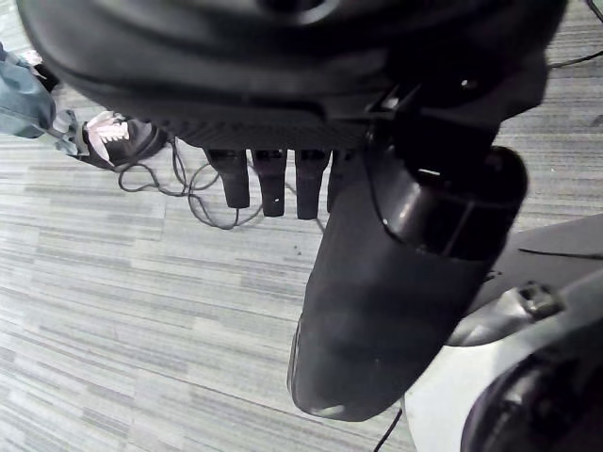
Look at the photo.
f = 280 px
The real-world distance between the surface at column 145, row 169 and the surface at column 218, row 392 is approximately 0.607 meters.
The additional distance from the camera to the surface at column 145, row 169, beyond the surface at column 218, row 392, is 0.113 meters.
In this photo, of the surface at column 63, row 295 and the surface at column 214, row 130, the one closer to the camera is the surface at column 214, row 130.
